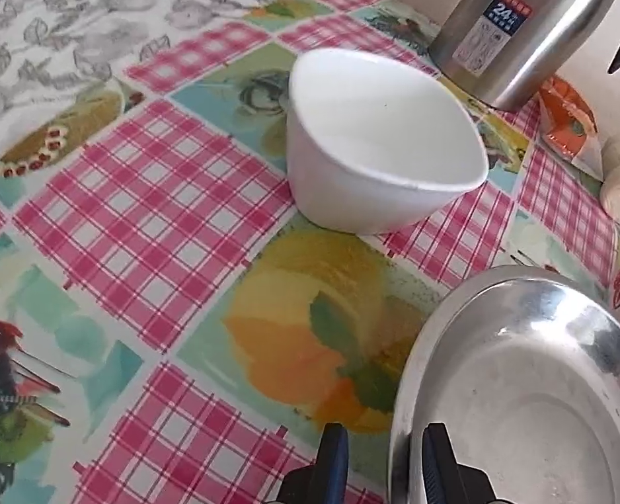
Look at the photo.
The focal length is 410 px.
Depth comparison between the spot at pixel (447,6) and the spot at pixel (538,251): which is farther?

The spot at pixel (447,6).

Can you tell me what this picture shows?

A gripper reaches over a table with a patterned, fruit-printed cloth, where a white bowl, a shiny metal dish and a steel container are set out.

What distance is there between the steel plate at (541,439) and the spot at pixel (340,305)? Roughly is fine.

127 millimetres.

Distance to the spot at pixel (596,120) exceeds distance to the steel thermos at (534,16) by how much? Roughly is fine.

155 millimetres.

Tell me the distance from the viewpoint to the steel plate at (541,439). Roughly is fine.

166 millimetres.

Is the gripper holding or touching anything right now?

Yes, its black fingers are on either side of the rim of the shiny metal dish.

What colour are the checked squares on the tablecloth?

Pink and white

